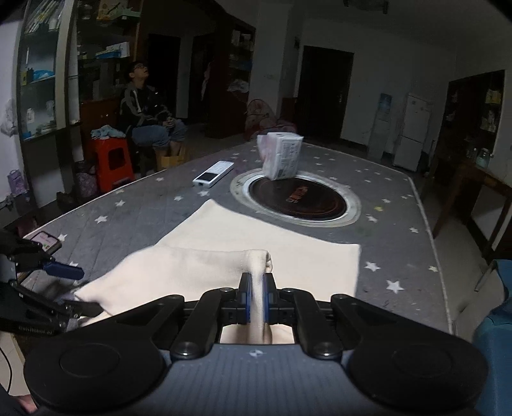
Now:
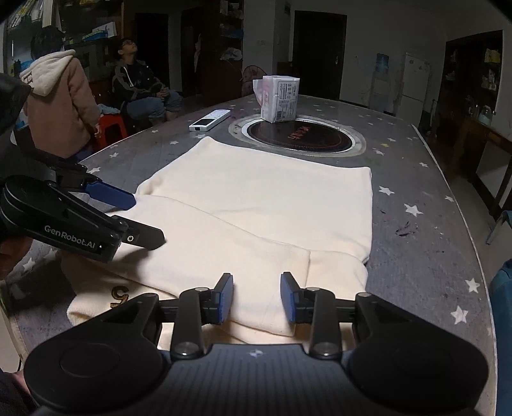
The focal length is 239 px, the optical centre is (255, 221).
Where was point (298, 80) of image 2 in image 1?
[300, 139]
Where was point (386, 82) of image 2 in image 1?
[387, 122]
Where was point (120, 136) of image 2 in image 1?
[123, 161]
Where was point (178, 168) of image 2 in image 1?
[182, 234]
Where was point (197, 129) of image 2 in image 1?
[201, 184]
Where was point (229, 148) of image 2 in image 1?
[230, 214]
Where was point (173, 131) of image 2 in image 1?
[178, 181]
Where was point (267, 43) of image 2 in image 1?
[274, 77]
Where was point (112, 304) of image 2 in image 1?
hidden
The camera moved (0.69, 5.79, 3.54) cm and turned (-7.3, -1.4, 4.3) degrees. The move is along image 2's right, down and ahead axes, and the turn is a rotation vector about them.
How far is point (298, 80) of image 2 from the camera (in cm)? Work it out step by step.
In image 1: (300, 139)
Lens distortion: too large to triangulate
Depth ≈ 51.4 cm
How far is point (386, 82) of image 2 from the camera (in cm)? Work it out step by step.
In image 1: (387, 122)
Lens distortion: too large to triangulate
Depth ≈ 340.1 cm
